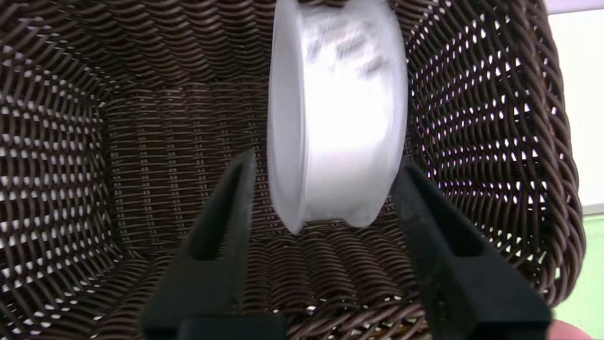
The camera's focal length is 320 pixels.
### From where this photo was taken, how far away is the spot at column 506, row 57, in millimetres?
171 mm.

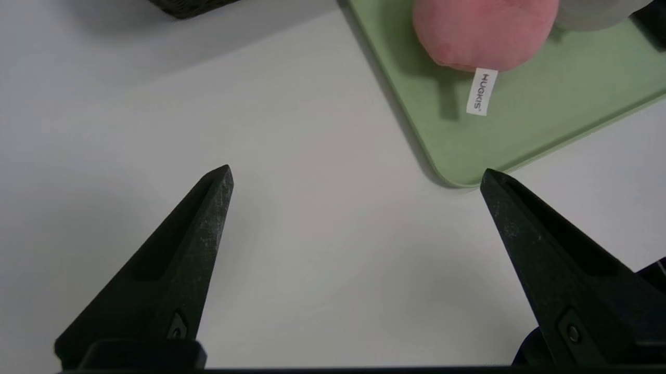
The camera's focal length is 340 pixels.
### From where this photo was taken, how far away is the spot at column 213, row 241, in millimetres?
101 mm.

